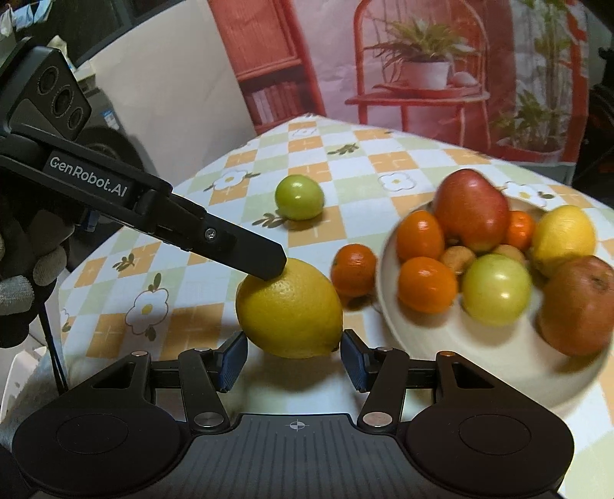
(1) Could you tell me the width of the green apple, in mm? Roughly is fine.
Solution: 49 millimetres
